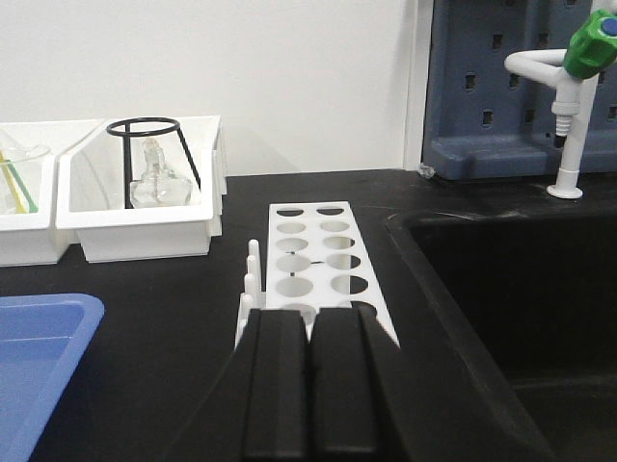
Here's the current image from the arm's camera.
### The point at x=558, y=358 to the point at x=530, y=128, how far? [cm] Digits only.
35.5

### Which sits closer to the camera, the point at x=558, y=358 or the point at x=165, y=274, in this frame?
point at x=165, y=274

### Range to the point at x=16, y=408? [cm] Digits only.
33.4

